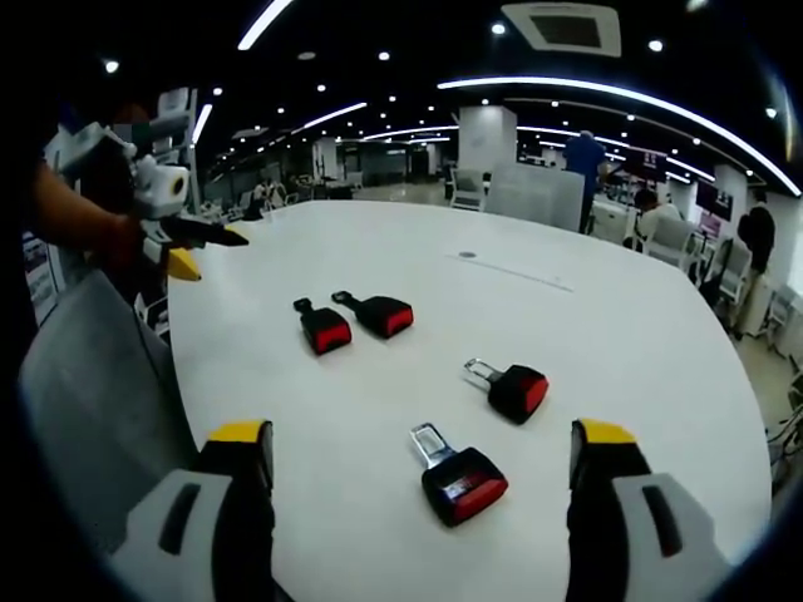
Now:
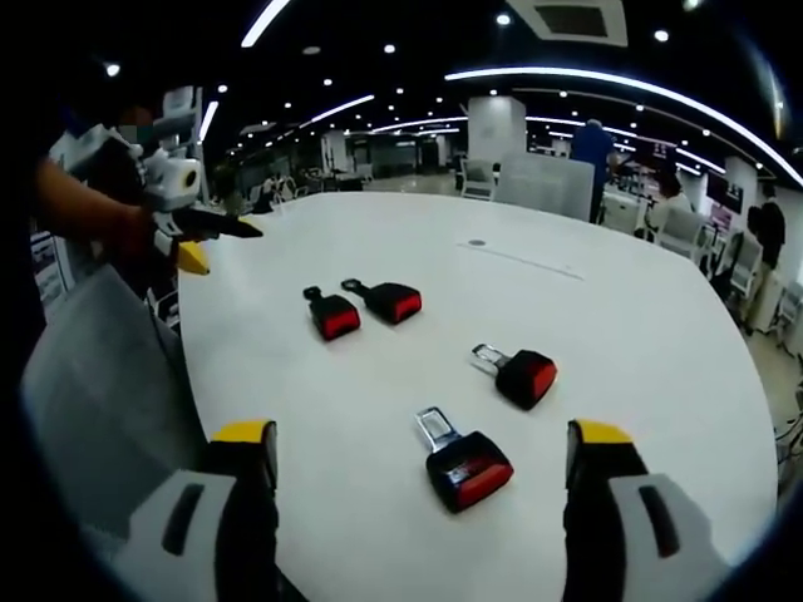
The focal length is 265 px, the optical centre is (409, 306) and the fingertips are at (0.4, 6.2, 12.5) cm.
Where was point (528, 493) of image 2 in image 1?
[523, 506]
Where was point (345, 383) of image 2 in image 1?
[337, 397]
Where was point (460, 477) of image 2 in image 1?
[456, 493]
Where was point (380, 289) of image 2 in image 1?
[371, 302]
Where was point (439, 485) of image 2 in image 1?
[435, 501]
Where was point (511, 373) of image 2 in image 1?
[503, 388]
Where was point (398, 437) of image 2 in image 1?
[391, 453]
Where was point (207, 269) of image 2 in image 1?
[199, 275]
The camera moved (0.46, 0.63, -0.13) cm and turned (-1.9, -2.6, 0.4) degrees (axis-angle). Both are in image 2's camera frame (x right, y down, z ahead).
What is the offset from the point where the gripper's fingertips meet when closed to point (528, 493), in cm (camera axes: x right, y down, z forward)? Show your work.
In image 1: (523, 506)
Lens distortion: too large to triangulate
Depth by eye ≈ 14.1 cm
Right of the camera ≈ 8.6 cm
Down from the camera ≈ 13.5 cm
From the fingertips = (right, down, depth) - fingertips = (8.6, 13.5, 14.1) - (0.4, 6.2, 12.5) = (8.2, 7.3, 1.6) cm
Between the fingers? no
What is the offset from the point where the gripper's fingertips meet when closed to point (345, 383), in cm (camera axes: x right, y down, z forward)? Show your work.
In image 1: (337, 397)
Lens distortion: small
Corrected for the turn = (337, 397) rotated by (1.9, 2.6, -0.4) degrees = (351, 387)
Disparity in x = 351 - 345 = 6 px, too small to triangulate
Depth by eye ≈ 24.7 cm
Right of the camera ≈ -6.3 cm
Down from the camera ≈ 7.5 cm
From the fingertips = (right, down, depth) - fingertips = (-6.3, 7.5, 24.7) - (0.4, 6.2, 12.5) = (-6.7, 1.3, 12.2) cm
Between the fingers? no
